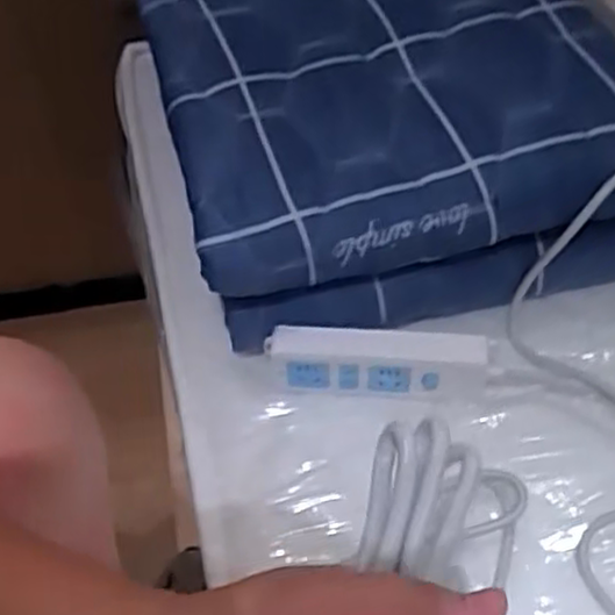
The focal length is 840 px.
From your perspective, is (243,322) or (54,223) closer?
(243,322)

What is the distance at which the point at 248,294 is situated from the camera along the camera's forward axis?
645mm

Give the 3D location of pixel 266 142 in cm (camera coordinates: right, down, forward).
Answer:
(-3.1, -12.8, 67.0)

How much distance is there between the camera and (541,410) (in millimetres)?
655

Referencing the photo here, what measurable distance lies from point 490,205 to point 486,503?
0.227 metres

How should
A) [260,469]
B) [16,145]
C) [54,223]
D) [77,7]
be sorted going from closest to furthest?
[260,469], [77,7], [16,145], [54,223]

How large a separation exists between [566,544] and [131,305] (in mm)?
896

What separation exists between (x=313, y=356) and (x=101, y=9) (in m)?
0.522

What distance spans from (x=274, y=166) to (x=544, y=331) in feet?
0.872

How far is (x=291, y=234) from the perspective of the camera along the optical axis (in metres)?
0.626

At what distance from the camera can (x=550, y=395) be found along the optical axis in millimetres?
661

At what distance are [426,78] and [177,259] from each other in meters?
0.281

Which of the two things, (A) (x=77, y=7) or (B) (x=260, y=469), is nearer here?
(B) (x=260, y=469)

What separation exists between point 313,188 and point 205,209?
8.3 cm

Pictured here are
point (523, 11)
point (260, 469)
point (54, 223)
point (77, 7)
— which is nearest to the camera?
point (260, 469)

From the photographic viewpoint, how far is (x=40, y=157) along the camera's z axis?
3.698ft

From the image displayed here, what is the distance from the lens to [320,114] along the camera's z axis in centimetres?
68.6

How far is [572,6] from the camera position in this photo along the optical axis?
726 millimetres

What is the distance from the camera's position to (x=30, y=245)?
126.4cm

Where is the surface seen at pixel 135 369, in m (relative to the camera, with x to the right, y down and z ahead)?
(-0.260, 0.095, 1.290)

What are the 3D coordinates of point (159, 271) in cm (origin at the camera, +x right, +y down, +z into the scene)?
(-13.7, -3.3, 80.1)

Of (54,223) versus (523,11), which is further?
(54,223)

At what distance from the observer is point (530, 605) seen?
555 mm
